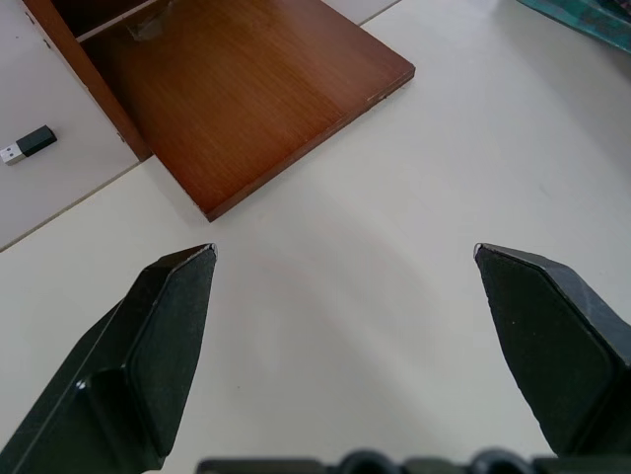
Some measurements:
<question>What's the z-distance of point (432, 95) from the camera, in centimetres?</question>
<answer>I'd say 26.1 cm.</answer>
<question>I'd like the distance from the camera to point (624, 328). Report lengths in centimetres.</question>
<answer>That's 6.2 cm.</answer>
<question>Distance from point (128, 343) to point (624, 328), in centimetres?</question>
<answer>Around 8.0 cm, point to point.</answer>
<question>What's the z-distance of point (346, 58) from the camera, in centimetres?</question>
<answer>Somewhere near 26.8 cm.</answer>
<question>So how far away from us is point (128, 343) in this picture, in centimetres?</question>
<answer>Its depth is about 6.1 cm.</answer>
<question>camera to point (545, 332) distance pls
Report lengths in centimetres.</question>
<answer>7.3 cm from the camera.</answer>
